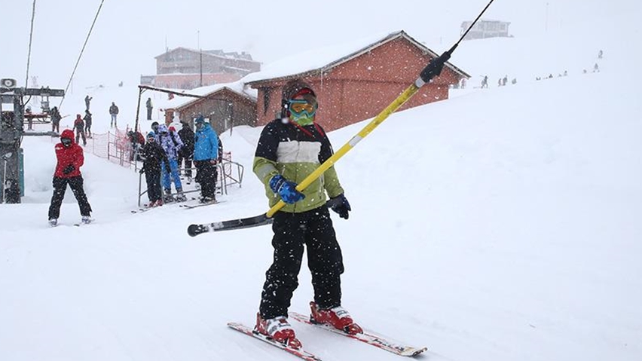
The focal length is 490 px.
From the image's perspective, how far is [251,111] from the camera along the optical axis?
28.6 metres

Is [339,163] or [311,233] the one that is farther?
[339,163]

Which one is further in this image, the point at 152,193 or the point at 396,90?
the point at 396,90

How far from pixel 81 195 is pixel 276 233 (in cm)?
686

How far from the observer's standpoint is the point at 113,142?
2418cm

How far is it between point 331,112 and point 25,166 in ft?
42.8

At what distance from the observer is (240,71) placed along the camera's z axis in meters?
65.8

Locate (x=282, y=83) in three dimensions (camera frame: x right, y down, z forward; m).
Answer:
(-1.87, -4.68, 23.33)

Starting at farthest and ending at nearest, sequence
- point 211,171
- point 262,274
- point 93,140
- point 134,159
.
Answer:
point 93,140 → point 134,159 → point 211,171 → point 262,274

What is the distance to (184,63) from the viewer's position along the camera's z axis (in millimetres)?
63585

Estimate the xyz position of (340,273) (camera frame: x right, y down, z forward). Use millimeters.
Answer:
(148, 695, 3698)

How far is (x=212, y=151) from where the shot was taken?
1119 cm

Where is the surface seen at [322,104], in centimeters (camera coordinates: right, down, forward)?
(8, -336, 2147)

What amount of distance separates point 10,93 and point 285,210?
1341cm

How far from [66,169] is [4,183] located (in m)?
6.73

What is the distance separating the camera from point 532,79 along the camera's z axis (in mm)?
49545

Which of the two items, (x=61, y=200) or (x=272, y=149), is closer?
(x=272, y=149)

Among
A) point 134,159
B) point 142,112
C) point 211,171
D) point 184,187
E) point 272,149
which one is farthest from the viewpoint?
point 142,112

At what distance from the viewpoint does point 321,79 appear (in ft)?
68.8

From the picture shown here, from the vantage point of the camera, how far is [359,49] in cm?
2127

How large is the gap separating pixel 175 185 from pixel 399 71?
559 inches

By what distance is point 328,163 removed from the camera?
3.36 meters

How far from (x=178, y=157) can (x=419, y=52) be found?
578 inches
